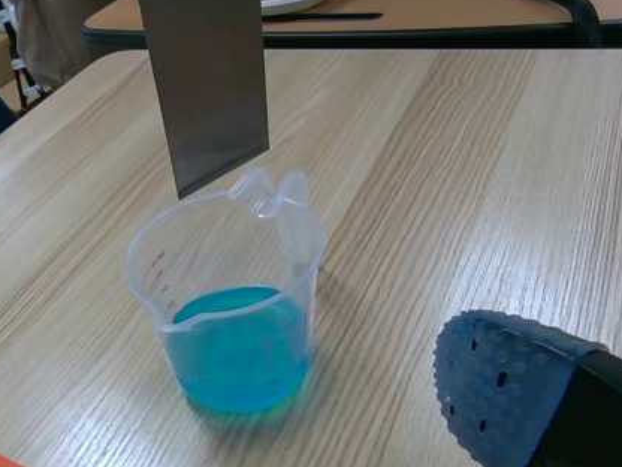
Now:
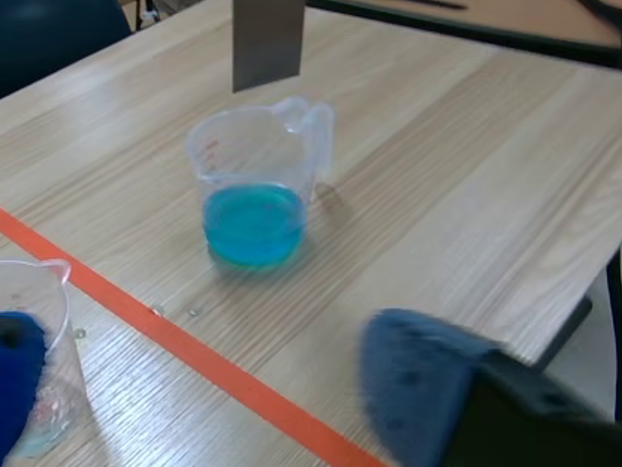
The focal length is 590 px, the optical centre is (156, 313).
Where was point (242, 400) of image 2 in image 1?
out of view
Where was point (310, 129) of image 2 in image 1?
[290, 212]
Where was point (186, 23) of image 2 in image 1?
[74, 95]
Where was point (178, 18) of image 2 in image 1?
[64, 92]
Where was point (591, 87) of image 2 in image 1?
[563, 72]
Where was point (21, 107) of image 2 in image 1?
out of view
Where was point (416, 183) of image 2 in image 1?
[422, 236]
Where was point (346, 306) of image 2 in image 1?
[409, 449]
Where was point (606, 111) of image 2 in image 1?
[596, 95]
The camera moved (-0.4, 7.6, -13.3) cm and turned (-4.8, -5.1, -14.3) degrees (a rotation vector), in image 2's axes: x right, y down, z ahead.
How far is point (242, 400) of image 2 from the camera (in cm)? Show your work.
In image 1: out of view, so can't triangulate
Depth: about 36.0 cm
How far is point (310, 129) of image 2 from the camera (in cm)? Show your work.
In image 1: (290, 212)
Lens distortion: small
With the camera's turn undone = (290, 212) rotated by (4.8, 5.1, 14.3) degrees = (377, 202)
Disparity in y = 202 - 129 = 73 px
Pixels from centre = 202 - 313 = -111 px
Depth = (focal length * move down - pixels from centre * move ahead) / disparity = (590 * 7.6 - (-111) * (-13.3)) / 73 = (4484 - 1476.3) / 73 = 3007.7 / 73 = 41.2 cm
